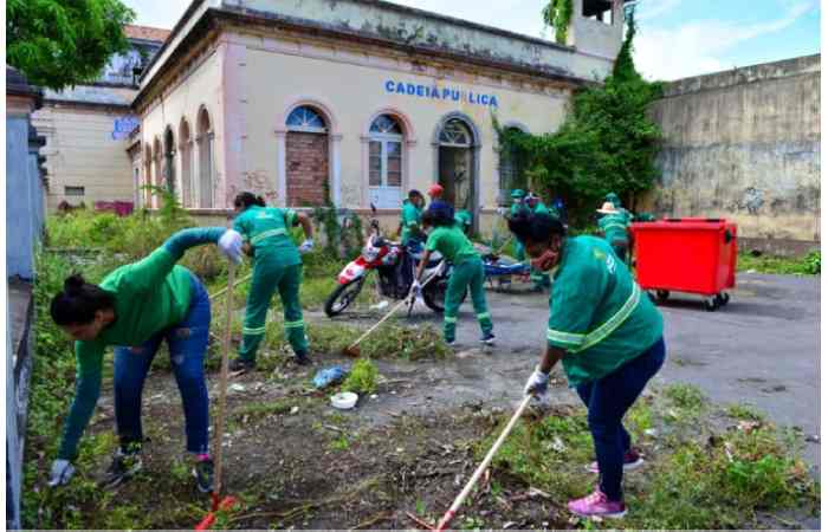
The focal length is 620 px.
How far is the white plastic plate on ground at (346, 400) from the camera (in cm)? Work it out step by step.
Edge pixels: (330, 400), (358, 400)
Actual size ≈ 20.6 cm
Size in pixels = 358 - 330 = 28 px
Depth = focal length · actual size / size in pixels = 620 · 20.6 / 28 = 456.1 cm
